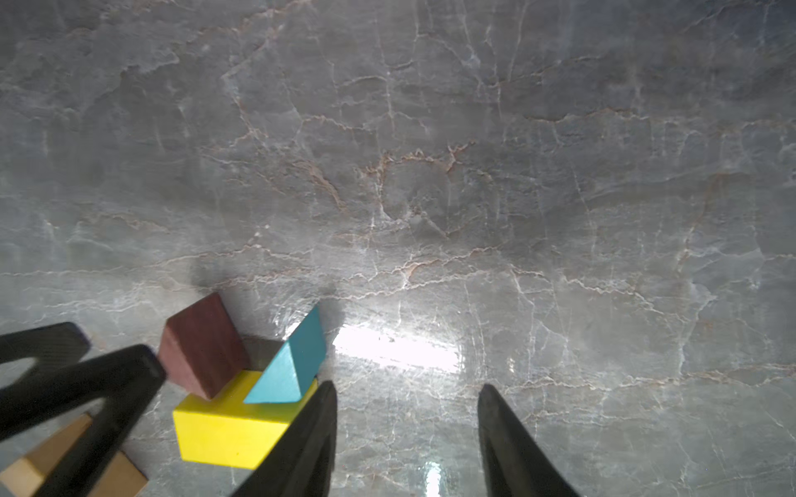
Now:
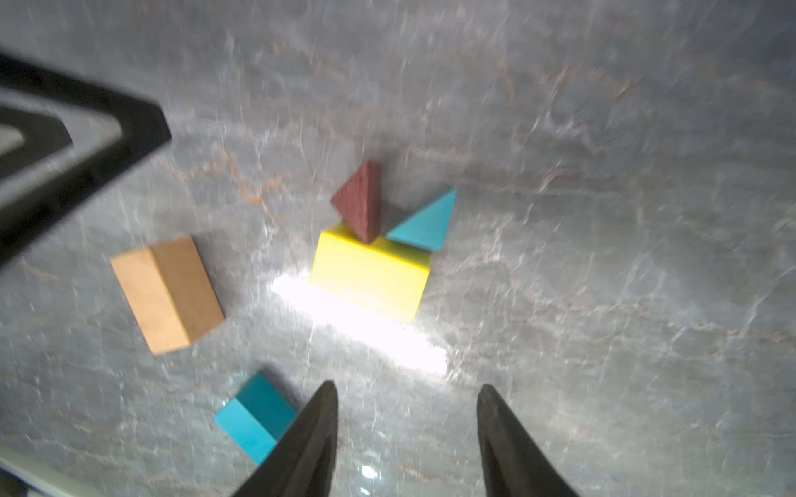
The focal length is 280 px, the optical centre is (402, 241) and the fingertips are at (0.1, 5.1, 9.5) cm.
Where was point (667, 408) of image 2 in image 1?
[620, 472]
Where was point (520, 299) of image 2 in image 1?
[423, 399]
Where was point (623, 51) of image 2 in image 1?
[436, 123]
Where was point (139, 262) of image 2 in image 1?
out of view
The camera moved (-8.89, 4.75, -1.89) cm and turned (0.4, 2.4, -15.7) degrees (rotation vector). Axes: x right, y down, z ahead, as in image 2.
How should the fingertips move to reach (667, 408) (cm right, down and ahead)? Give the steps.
Match in image 1: (620, 472)
Lens distortion: small
With the camera's turn undone = (620, 472) rotated by (-0.4, -2.4, 15.7) degrees = (535, 517)
Shift in x = 535 - 667 = -132 px
Pixels from centre = 535 - 402 = 133 px
Depth = (focal length · move right - pixels from centre · move ahead) / shift = (280 · (-8.89) - 133 · (-1.89)) / (-132) = (-2489.2 - (-251.37)) / (-132) = -2237.83 / (-132) = 17.0 cm
Right of the camera ≈ 16.1 cm
Down from the camera ≈ 9.5 cm
From the fingertips = (right, down, depth) - fingertips = (16.1, 9.5, 17.0) - (0.1, 5.1, 9.5) = (16.0, 4.4, 7.5) cm
Is that point where the fingertips would close? no
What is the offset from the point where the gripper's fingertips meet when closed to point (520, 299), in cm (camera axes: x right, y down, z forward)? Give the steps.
Match in image 1: (423, 399)
Lens distortion: small
With the camera's turn undone = (423, 399) rotated by (-0.4, -2.4, 15.7) degrees = (367, 400)
Shift in x = 367 - 520 = -153 px
Pixels from centre = 367 - 402 = -35 px
Depth = (focal length · move right - pixels from centre · move ahead) / shift = (280 · (-8.89) - (-35) · (-1.89)) / (-153) = (-2489.2 - 66.15) / (-153) = -2555.35 / (-153) = 16.7 cm
Right of the camera ≈ 7.1 cm
Down from the camera ≈ 3.2 cm
From the fingertips = (right, down, depth) - fingertips = (7.1, 3.2, 16.7) - (0.1, 5.1, 9.5) = (7.0, -1.9, 7.2) cm
Is that point where the fingertips would close? no
